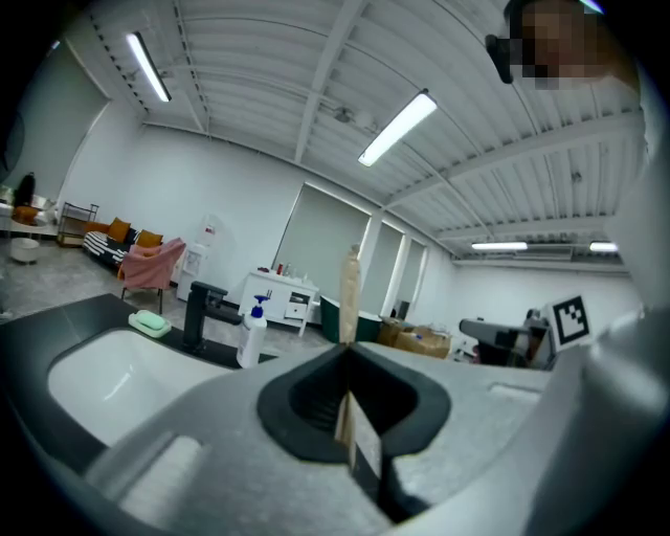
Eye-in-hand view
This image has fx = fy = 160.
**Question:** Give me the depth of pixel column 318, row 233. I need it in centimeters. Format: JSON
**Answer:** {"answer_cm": 280}

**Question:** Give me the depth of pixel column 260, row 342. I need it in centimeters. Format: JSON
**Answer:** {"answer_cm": 33}

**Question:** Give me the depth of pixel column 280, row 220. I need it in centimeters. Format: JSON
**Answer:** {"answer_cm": 247}

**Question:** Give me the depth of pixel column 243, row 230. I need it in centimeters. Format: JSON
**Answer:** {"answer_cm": 223}

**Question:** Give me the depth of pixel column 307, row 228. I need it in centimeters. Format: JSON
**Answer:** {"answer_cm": 271}

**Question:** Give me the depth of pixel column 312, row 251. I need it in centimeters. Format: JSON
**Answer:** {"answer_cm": 276}

